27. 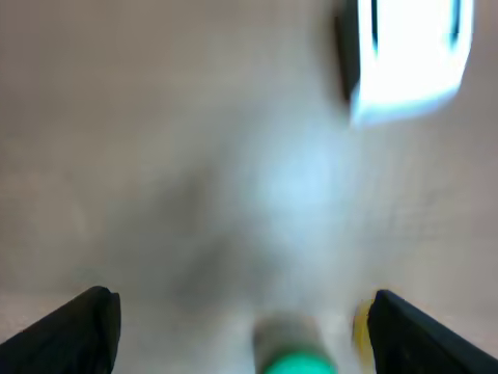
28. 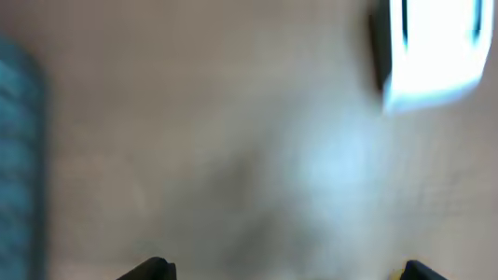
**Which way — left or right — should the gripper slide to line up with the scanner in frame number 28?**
right

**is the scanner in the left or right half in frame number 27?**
right

